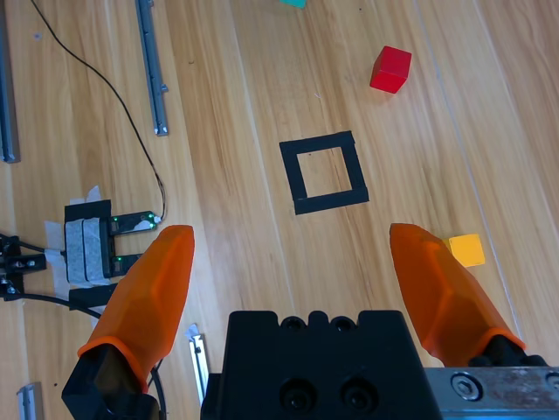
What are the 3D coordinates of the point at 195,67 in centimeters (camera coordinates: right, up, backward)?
(-11.7, 20.8, -47.4)

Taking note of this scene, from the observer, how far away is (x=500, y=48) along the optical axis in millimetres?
524

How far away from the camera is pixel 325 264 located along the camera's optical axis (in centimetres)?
44.2

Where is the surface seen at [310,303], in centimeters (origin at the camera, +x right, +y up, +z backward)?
(3.9, -10.8, -43.2)

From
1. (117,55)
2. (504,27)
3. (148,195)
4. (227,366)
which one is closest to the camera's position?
(227,366)

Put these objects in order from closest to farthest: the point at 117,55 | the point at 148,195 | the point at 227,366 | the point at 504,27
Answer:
the point at 227,366 → the point at 148,195 → the point at 117,55 → the point at 504,27

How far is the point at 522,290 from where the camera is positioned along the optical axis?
45.7 cm

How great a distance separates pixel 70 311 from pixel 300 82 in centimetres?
42.0

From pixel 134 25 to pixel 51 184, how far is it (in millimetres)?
247

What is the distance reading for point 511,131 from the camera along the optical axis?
19.64 inches

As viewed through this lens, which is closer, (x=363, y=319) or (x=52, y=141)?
(x=363, y=319)

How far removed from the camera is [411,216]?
1.519ft

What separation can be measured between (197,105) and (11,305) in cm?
33.5

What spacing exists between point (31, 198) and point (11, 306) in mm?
132

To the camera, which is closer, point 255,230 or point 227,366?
point 227,366

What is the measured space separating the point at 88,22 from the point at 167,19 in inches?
4.22

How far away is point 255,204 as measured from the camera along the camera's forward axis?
44.8 cm

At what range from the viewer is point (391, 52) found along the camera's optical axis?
1.505ft

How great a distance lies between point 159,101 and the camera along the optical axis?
1.467 ft

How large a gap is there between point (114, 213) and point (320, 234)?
0.866 feet

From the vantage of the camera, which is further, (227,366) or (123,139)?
(123,139)

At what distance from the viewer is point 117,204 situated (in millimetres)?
432

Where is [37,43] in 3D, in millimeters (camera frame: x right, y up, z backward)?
(-329, 236, -460)
